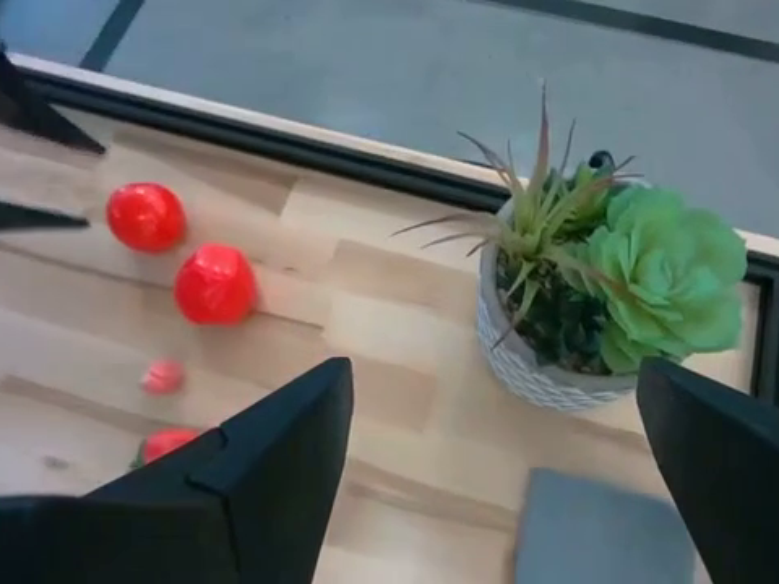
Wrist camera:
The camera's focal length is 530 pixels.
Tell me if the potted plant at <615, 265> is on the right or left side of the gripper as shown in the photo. right
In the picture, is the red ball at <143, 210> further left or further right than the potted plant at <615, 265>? left
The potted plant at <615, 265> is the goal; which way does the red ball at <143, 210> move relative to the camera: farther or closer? closer
